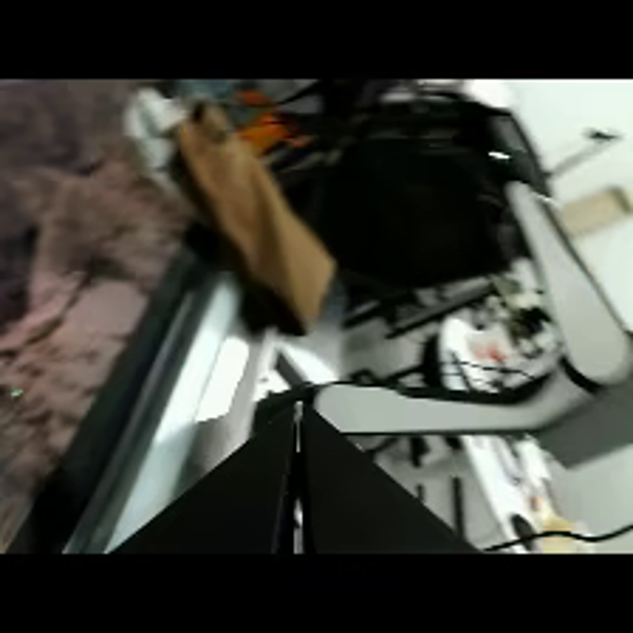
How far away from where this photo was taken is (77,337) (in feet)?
2.04

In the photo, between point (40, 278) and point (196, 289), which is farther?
point (196, 289)

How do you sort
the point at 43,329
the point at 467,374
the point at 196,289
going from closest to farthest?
the point at 43,329
the point at 196,289
the point at 467,374

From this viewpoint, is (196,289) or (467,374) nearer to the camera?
(196,289)

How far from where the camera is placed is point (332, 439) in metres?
0.15

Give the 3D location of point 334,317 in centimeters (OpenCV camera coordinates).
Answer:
(7.0, -1.7, 120.7)

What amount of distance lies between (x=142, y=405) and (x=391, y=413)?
0.25 metres

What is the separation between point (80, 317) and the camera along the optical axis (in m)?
0.64

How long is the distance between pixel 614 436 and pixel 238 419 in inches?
63.62

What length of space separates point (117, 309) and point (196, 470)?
184 millimetres

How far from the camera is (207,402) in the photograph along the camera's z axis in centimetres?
76.5

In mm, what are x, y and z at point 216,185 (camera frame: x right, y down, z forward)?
(-106, -191, 910)

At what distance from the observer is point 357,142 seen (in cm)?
149.8

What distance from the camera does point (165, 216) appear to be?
2.748 ft

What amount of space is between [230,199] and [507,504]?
1.25m

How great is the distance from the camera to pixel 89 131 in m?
0.76

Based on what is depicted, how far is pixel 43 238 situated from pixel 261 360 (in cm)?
33.8

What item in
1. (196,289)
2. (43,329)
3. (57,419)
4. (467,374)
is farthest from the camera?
(467,374)

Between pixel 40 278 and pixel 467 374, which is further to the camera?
pixel 467 374

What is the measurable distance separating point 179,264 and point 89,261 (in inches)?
6.40

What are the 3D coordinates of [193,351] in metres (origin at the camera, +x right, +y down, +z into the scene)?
(-0.117, 0.028, 0.780)

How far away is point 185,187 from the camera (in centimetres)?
90.1

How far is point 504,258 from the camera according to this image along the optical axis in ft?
5.34
